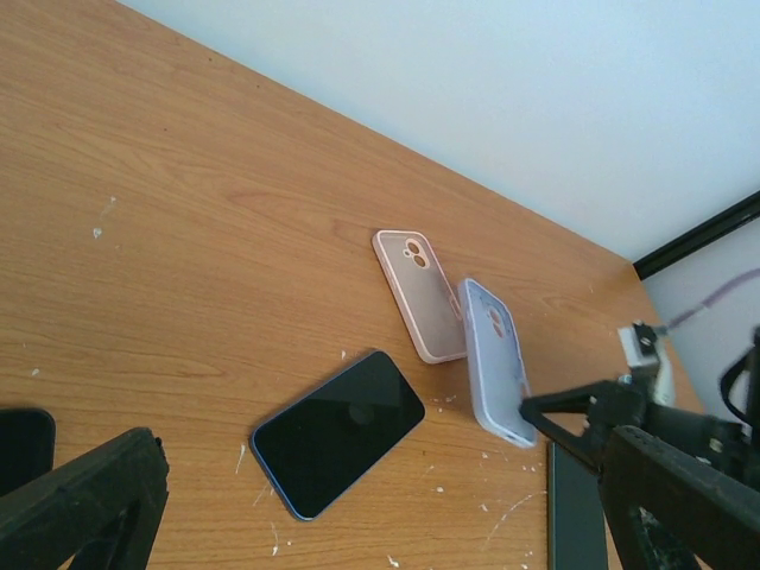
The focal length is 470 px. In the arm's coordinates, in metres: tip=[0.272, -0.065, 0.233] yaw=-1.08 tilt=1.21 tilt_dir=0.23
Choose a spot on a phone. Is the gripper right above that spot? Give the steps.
Phone: pixel (325, 439)
Where the gripper would land: below the picture
Gap right in the picture ≈ 0.097 m
Gap up in the picture ≈ 0.095 m
Picture right, in the arm's axes = (cos(yaw), sin(yaw)) = (cos(-1.08), sin(-1.08)) = (0.471, -0.882)
Picture up, in the arm's axes = (-sin(yaw), cos(yaw)) = (0.882, 0.471)
Move = gap right × picture right + gap up × picture up = 0.097 × (0.471, -0.882) + 0.095 × (0.882, 0.471) = (0.129, -0.041) m
Target = tip + move = (0.272, -0.065) + (0.129, -0.041) = (0.401, -0.106) m
Length of the move = √(0.129² + (-0.041)²) = 0.135 m
Lined up (within 0.02 m)? 0.135 ≥ 0.02, so no
